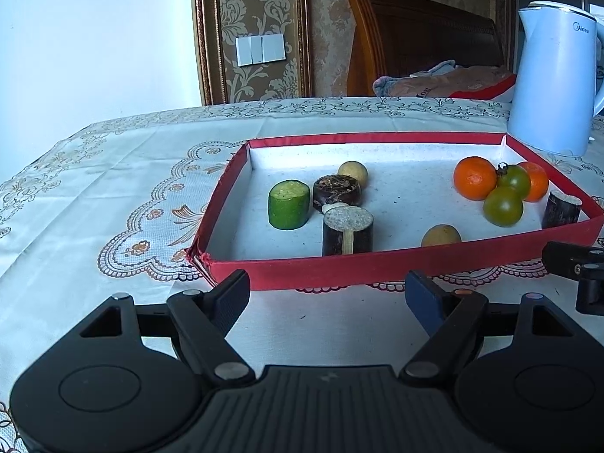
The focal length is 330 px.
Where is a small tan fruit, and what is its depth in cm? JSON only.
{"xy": [353, 173], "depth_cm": 29.5}
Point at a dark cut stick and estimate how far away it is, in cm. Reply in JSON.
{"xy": [348, 230], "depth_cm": 19.5}
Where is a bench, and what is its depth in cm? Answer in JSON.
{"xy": [93, 186], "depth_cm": 33.5}
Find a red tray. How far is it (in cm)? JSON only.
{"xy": [375, 262], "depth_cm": 18.7}
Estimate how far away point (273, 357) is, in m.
0.156
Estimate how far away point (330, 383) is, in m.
0.056
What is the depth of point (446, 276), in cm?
20.2
